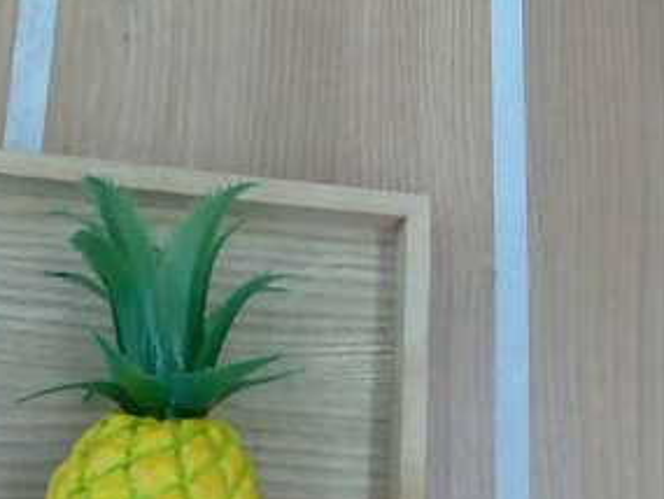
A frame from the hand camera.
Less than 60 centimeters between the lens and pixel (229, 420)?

Yes

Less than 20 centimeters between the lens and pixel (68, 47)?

No

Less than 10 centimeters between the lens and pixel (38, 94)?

No

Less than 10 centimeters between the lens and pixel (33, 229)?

No

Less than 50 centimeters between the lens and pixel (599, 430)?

Yes

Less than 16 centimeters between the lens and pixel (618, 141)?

No

